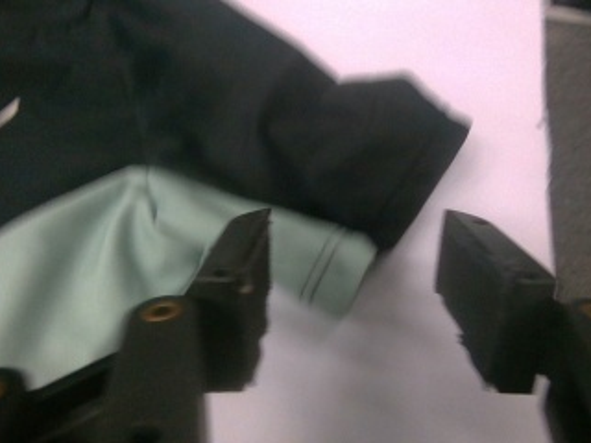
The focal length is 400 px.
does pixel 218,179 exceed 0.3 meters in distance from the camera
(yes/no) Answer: no
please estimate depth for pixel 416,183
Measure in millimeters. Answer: 150 millimeters
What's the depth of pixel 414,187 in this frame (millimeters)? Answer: 150 millimeters
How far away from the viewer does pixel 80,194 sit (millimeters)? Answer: 168 millimeters
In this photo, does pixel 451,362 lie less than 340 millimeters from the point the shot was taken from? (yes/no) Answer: yes
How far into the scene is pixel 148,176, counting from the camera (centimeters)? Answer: 16.7 centimeters
